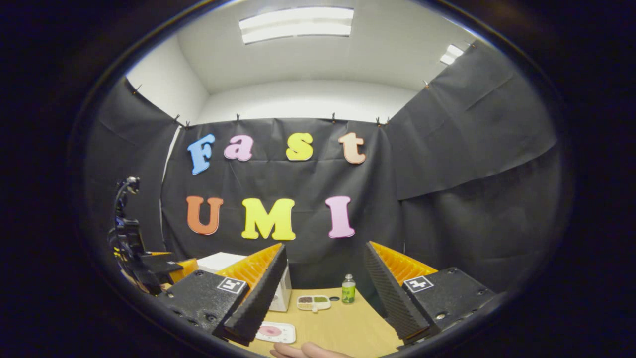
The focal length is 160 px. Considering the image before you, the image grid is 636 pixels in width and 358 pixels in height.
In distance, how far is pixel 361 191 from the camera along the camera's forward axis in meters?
0.999

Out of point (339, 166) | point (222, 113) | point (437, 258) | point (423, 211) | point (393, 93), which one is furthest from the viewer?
point (393, 93)

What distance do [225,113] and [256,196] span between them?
55.99 inches

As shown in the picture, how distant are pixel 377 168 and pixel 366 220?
413mm

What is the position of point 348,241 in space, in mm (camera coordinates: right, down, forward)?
(180, 417, 912)

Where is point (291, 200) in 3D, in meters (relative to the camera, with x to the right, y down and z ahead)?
(-0.174, 0.129, 0.975)

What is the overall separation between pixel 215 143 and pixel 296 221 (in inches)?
34.90

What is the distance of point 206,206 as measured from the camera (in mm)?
867

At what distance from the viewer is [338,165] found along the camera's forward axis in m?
1.052

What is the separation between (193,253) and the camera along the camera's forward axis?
716mm

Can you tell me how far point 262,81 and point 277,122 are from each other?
1432mm

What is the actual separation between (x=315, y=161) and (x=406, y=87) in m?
2.399

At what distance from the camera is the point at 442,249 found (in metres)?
0.566

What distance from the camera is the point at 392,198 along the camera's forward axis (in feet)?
3.263

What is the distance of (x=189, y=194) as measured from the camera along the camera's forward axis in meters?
0.828

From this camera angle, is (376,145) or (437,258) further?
(376,145)

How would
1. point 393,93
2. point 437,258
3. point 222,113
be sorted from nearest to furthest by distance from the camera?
point 437,258
point 222,113
point 393,93

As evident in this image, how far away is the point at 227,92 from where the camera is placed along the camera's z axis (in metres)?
1.693

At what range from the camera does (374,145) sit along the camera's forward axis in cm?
112.2

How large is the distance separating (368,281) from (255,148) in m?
1.318

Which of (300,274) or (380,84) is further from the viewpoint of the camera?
(380,84)

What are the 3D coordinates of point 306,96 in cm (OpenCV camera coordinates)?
(-15.5, -119.9, 170.7)

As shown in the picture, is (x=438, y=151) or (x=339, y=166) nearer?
(x=438, y=151)
